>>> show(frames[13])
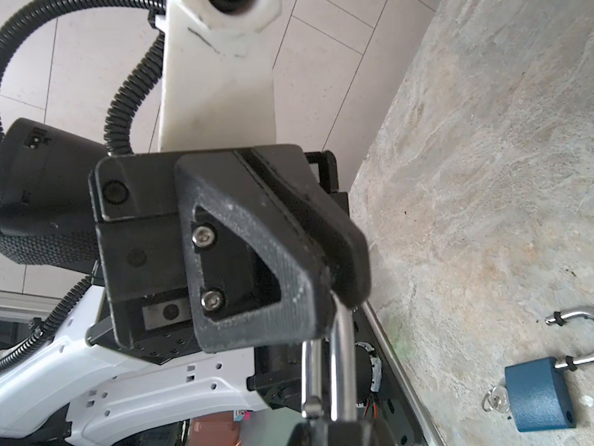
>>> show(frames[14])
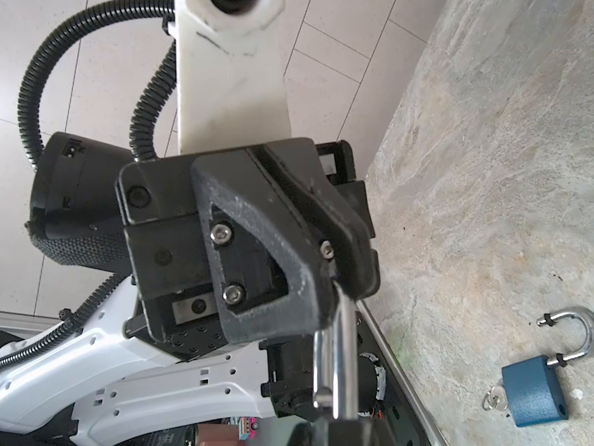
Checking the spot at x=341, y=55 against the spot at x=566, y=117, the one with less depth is the spot at x=566, y=117.
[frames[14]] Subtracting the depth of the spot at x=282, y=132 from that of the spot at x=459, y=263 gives 225 mm.
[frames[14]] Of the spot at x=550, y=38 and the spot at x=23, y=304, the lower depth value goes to the spot at x=550, y=38.
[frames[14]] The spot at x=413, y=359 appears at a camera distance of 420 mm.
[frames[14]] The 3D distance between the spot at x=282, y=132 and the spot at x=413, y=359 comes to 346 mm.
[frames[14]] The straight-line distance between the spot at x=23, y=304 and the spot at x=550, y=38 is 819 mm.
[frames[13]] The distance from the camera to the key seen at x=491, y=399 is 295 mm.
